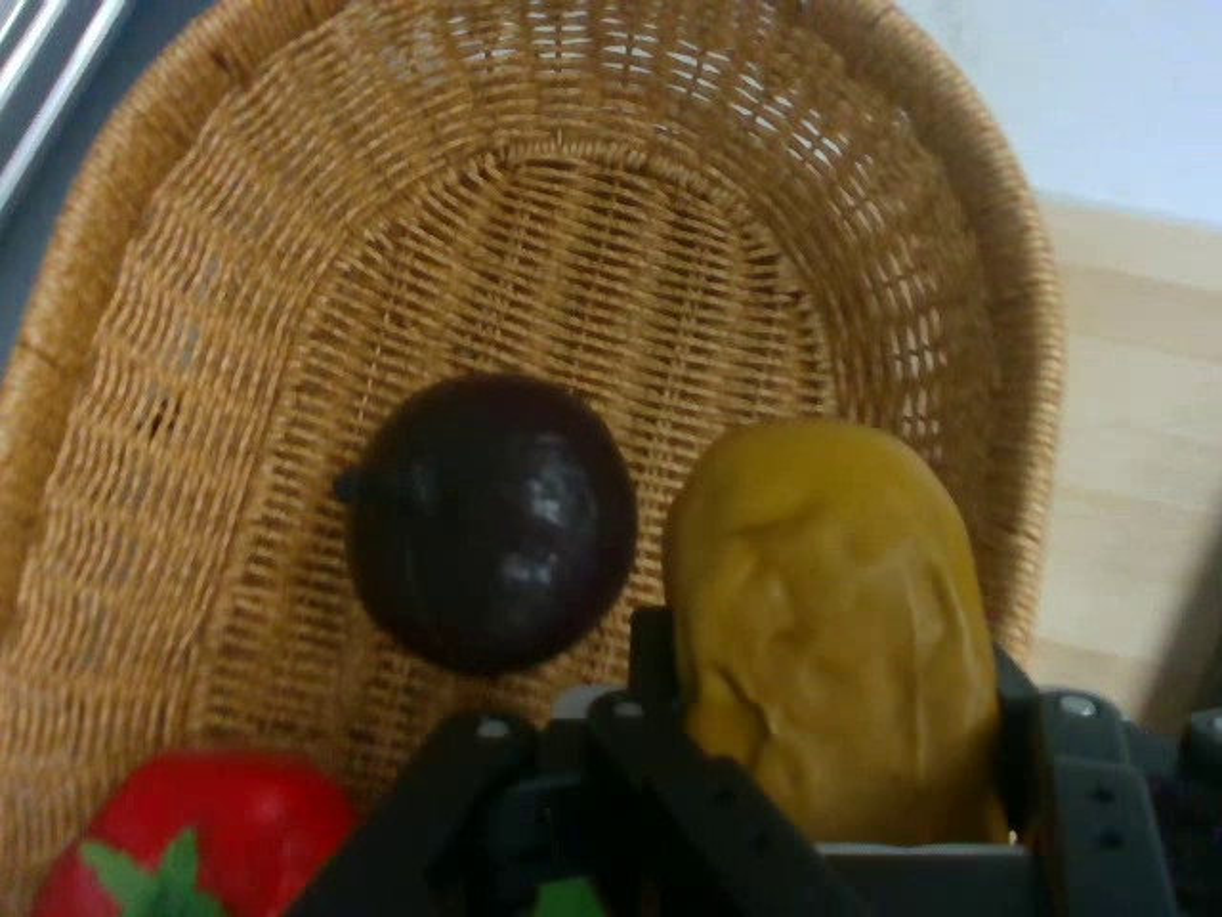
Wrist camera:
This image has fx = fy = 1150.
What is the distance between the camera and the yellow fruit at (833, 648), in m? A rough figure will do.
0.15 m
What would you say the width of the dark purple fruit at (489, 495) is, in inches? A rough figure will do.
3 in
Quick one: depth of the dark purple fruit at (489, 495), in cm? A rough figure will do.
28 cm
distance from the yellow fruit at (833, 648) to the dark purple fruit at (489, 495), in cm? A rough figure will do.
15 cm
